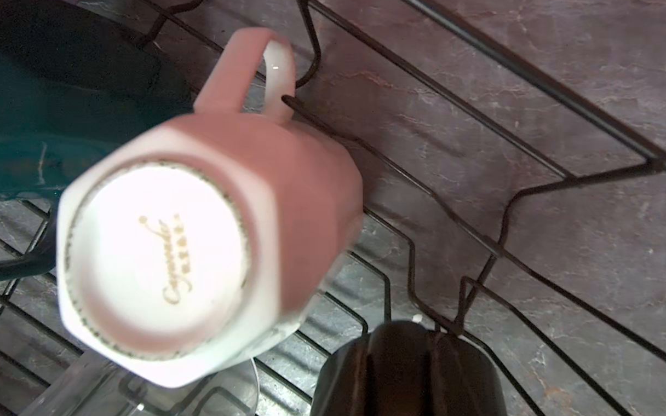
- closest to cam between the surface at (299, 243) and the surface at (93, 26)?
- the surface at (299, 243)
- I'm wondering how far the white faceted mug at (190, 243) is from the surface at (633, 32).
- 258 millimeters
- Would you say the surface at (633, 32) sits under 100 millimeters away from the camera? (Y/N)
- N
- Tell me which of the surface at (432, 116) and the white faceted mug at (190, 243) sits nearer to the lens.
- the white faceted mug at (190, 243)
- How far off is the surface at (104, 165) from whoever took this picture?
- 102 millimeters
- Can you measure the surface at (432, 116) to the surface at (65, 232)?
- 179 millimeters
